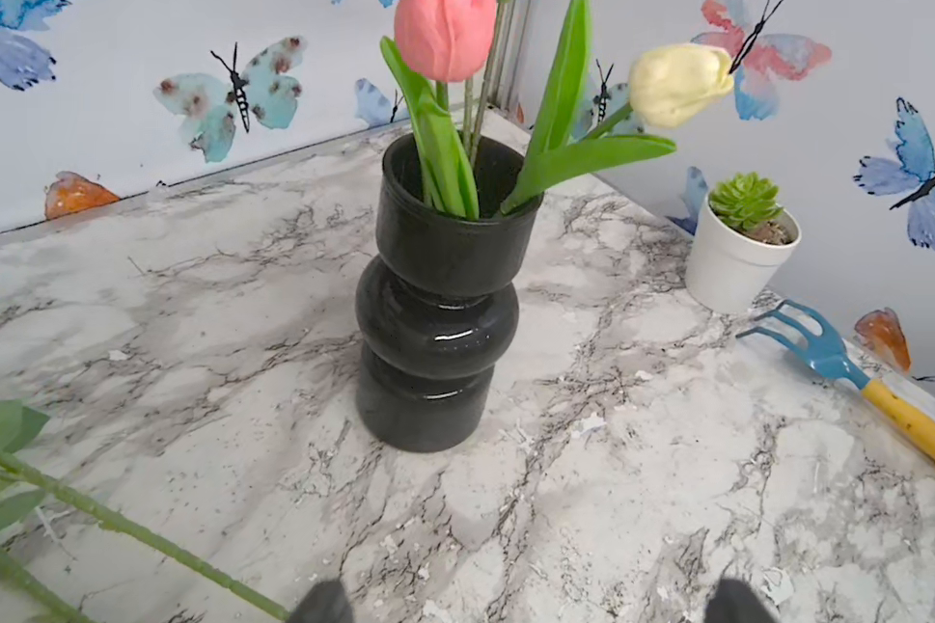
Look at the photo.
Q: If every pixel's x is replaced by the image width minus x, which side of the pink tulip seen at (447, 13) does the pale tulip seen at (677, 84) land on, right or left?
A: left
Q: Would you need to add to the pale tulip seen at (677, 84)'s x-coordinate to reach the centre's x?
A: no
